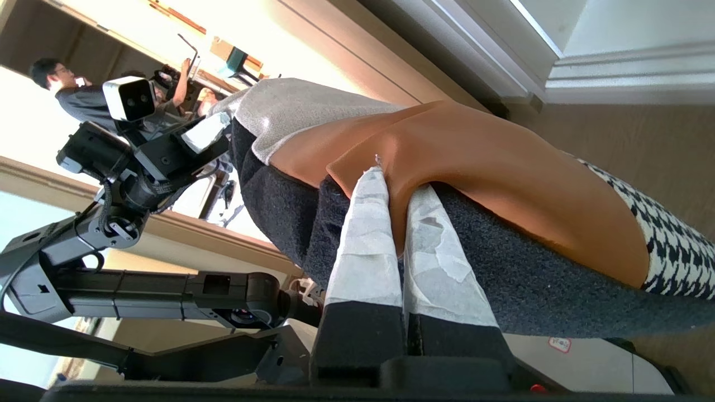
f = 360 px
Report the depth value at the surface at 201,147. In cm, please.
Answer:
The surface at 201,147 sits about 40.8 cm away.
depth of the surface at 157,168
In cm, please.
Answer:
Somewhere near 40.9 cm.
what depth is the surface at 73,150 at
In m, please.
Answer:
0.429 m.
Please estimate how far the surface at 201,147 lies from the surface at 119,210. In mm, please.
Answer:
161 mm or so.
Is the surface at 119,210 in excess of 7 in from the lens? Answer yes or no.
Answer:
yes
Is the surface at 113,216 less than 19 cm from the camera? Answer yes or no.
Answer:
no
